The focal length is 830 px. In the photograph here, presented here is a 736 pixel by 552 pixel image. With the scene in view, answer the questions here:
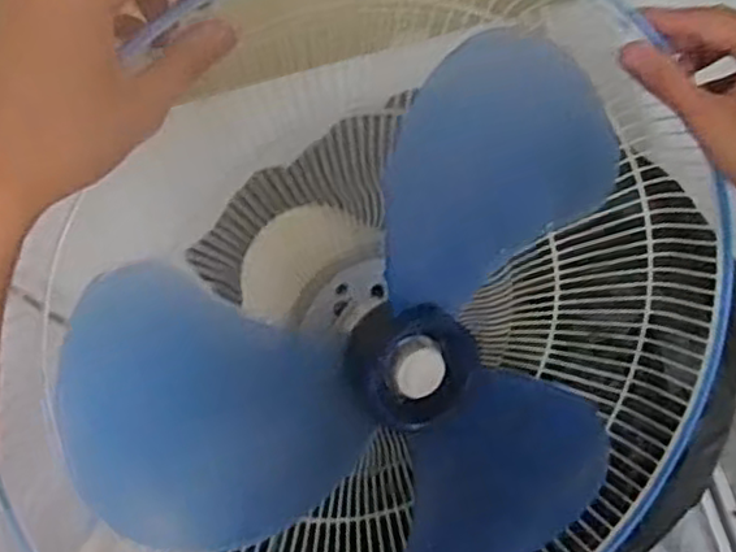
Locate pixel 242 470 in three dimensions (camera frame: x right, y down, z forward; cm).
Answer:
(-7.3, 11.6, 47.7)

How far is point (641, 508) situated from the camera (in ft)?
1.923

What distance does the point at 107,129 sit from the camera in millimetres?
335

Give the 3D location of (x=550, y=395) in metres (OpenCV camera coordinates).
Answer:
(0.135, 0.089, 0.598)

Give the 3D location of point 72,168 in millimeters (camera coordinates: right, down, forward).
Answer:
(-114, -40, 327)

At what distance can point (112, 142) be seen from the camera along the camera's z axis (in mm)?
338

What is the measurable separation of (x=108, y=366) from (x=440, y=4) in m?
0.264

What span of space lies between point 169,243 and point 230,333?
0.234 m

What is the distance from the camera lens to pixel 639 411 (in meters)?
0.597

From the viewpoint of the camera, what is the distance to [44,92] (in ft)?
1.028

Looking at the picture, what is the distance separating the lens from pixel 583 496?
0.597 meters

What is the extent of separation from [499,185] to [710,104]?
134 mm

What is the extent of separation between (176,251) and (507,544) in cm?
34.9

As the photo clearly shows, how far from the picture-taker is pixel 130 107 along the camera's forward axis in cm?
34.1

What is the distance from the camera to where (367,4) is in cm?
45.8

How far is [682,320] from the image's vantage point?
58.3cm
